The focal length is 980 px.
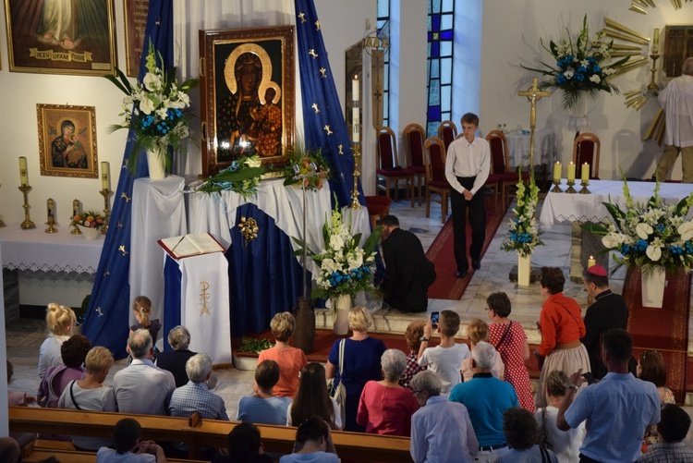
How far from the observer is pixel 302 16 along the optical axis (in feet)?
29.9

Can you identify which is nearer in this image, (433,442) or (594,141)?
(433,442)

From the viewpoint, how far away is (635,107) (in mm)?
14727

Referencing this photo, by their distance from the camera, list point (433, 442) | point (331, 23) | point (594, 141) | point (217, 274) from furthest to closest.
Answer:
1. point (594, 141)
2. point (331, 23)
3. point (217, 274)
4. point (433, 442)

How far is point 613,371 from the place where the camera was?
203 inches

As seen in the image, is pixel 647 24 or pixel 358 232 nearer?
pixel 358 232

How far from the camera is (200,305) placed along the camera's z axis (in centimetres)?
830

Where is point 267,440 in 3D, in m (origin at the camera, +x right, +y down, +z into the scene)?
(-0.43, 1.15, 5.36)

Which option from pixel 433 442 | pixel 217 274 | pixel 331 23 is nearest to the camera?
pixel 433 442

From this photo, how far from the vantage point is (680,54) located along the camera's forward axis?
1434 centimetres

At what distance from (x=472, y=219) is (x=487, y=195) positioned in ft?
13.2

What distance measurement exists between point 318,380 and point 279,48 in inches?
175

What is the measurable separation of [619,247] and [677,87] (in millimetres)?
5907

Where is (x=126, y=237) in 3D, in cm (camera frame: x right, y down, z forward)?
(-198, 5, 876)

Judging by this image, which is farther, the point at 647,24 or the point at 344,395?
the point at 647,24

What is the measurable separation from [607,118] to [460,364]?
381 inches

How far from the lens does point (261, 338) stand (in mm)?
8898

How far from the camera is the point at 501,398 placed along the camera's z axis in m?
5.29

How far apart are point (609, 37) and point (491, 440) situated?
10.6 metres

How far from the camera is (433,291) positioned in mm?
9953

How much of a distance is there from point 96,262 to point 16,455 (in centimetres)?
531

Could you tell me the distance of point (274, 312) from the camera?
30.1ft

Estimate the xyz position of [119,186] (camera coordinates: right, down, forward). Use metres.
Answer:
(-2.05, -0.41, 8.80)
